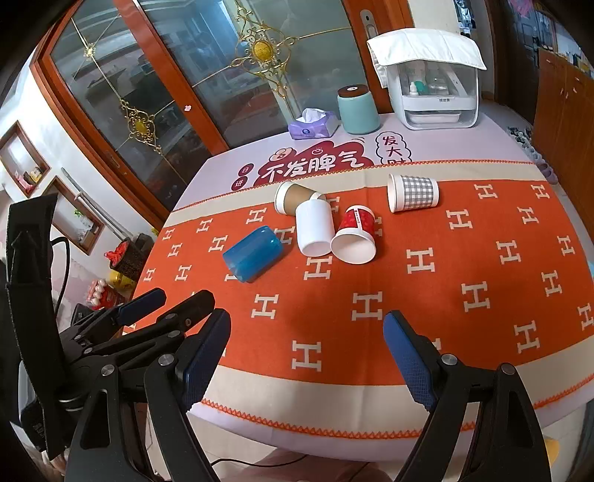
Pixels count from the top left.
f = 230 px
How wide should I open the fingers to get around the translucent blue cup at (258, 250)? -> 7.0 cm.
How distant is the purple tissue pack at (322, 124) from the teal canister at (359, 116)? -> 12.0 cm.
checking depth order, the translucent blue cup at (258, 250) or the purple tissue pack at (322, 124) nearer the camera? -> The translucent blue cup.
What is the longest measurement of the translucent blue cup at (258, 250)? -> 10.5 cm.
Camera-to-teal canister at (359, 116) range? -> 54.5 cm.
